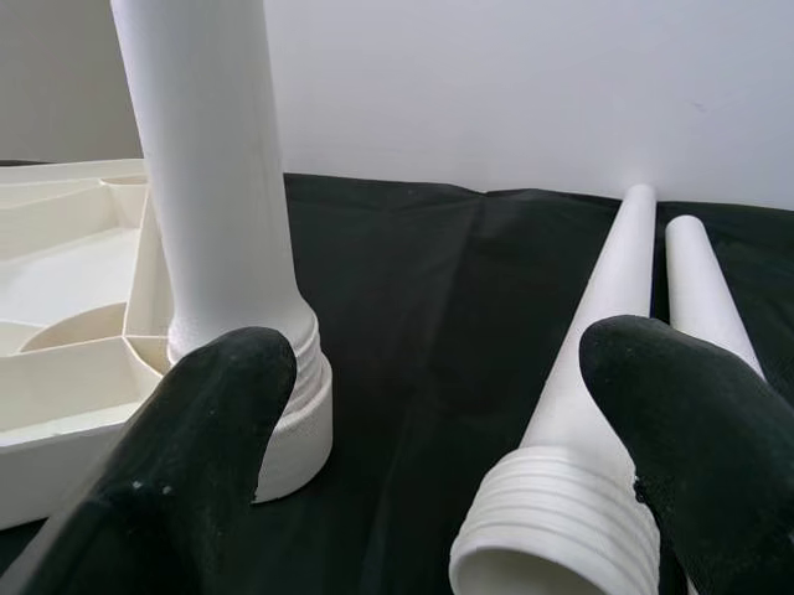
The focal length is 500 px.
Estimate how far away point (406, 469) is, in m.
0.189
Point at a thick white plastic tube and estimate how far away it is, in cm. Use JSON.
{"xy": [196, 65], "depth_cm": 13.1}
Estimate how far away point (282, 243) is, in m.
0.166
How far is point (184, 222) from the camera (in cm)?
14.7
